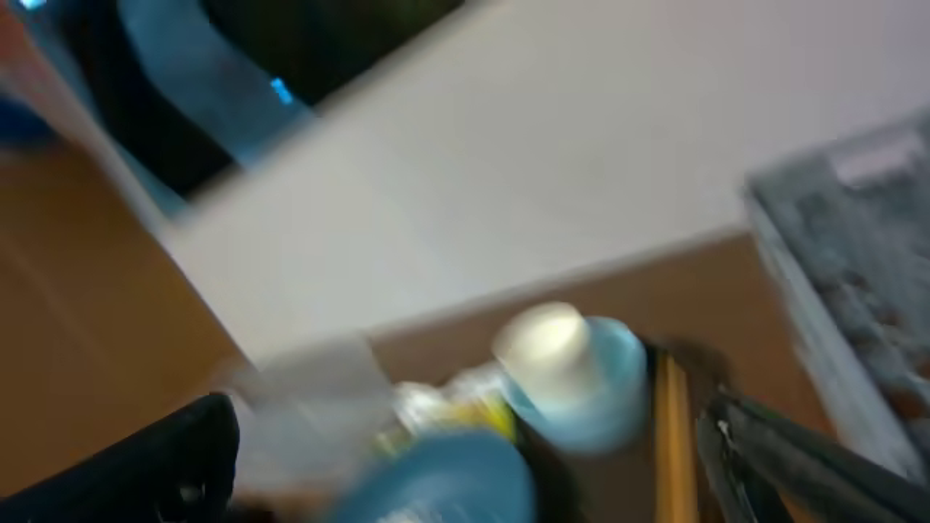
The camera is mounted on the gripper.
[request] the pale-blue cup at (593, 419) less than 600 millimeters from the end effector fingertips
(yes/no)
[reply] Yes.
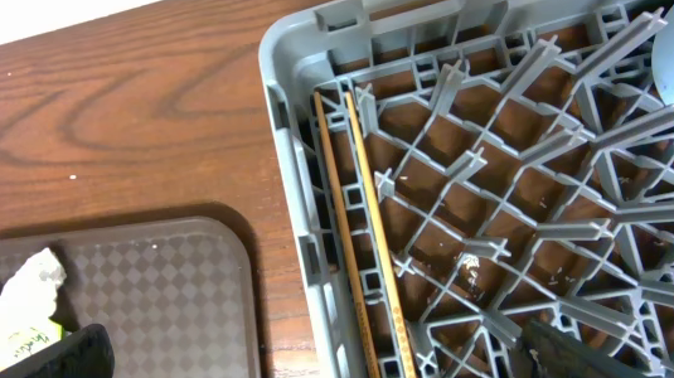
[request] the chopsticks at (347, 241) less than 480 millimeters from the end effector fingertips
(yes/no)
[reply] Yes.
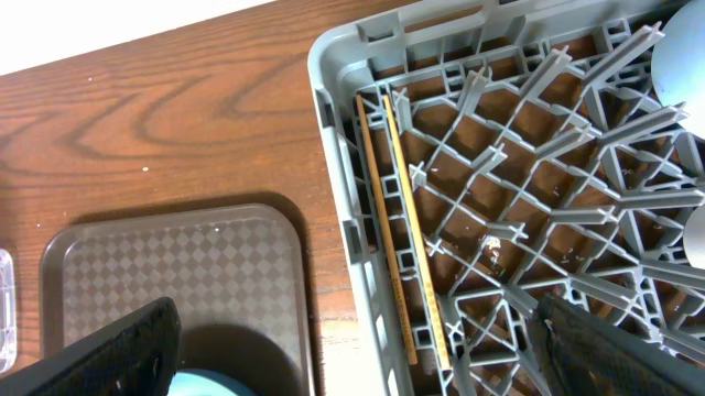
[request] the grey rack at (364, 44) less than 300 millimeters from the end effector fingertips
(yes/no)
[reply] Yes.
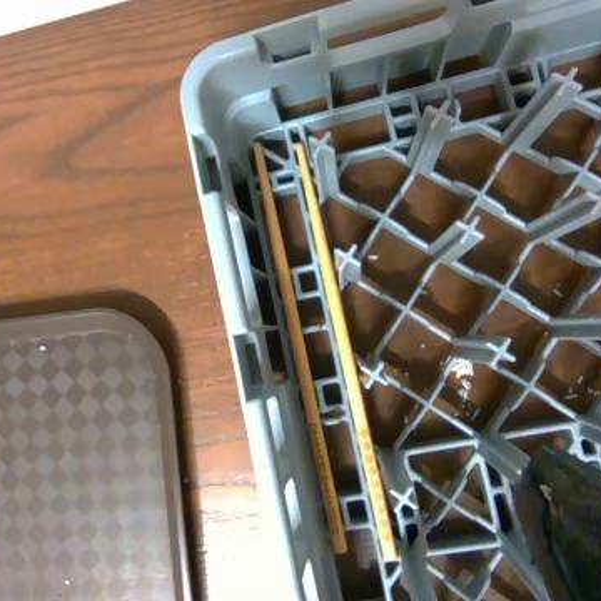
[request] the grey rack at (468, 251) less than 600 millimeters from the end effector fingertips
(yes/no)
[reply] Yes.
